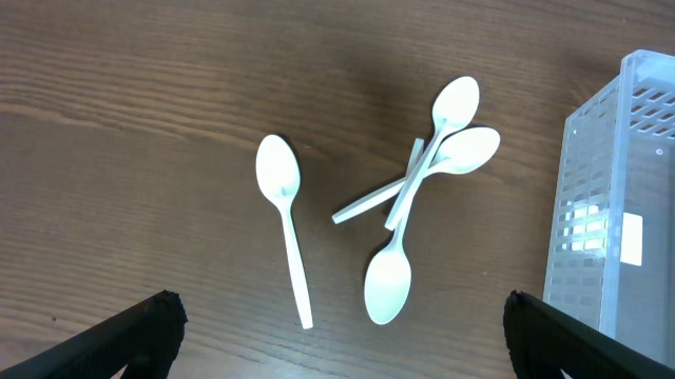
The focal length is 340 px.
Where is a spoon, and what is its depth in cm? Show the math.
Location: (277, 172)
Edge pixels: (270, 135), (309, 328)
Span in pixels = sqrt((309 - 270)**2 + (328 - 135)**2) = 197 px
Physical span ~ 17.0 cm
Distance from the camera = focal length * physical span / span in pixels = 340 * 17.0 / 197 = 29.3 cm
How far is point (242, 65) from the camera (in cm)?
33.9
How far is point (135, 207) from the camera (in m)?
0.30
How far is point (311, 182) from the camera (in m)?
0.31
